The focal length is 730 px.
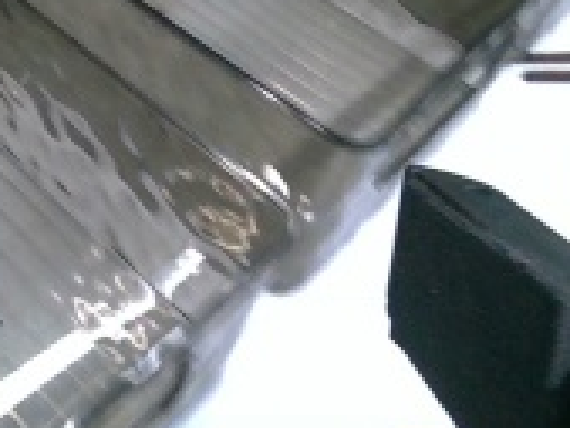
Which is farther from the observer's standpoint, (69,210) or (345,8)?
(345,8)

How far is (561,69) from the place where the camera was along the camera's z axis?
0.370 m

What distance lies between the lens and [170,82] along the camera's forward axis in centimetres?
21.8

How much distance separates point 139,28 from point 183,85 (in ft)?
0.071

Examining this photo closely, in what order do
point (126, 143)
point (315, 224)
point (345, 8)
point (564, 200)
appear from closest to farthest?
point (126, 143), point (315, 224), point (564, 200), point (345, 8)

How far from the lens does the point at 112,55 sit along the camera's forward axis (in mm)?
228

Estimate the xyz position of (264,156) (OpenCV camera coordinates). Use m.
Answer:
(-0.006, -0.017, 0.212)

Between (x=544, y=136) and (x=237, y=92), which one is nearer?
(x=237, y=92)

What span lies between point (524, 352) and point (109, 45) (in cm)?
17.8

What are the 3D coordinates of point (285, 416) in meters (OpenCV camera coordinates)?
(-0.001, 0.060, 0.228)

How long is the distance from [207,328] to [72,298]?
0.080 meters

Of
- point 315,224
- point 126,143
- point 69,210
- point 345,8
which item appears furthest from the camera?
point 345,8

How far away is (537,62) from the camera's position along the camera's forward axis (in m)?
0.368

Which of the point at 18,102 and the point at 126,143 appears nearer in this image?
the point at 126,143

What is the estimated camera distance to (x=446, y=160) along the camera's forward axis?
31.2 centimetres

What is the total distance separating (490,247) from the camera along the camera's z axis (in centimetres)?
8.6

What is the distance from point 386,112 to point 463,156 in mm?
35

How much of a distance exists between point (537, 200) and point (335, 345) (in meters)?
0.114

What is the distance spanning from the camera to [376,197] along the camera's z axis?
259 mm

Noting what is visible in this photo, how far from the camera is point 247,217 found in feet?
0.604

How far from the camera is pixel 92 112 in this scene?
203 millimetres

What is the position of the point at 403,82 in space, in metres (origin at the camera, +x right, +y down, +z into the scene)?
(0.050, -0.058, 0.334)
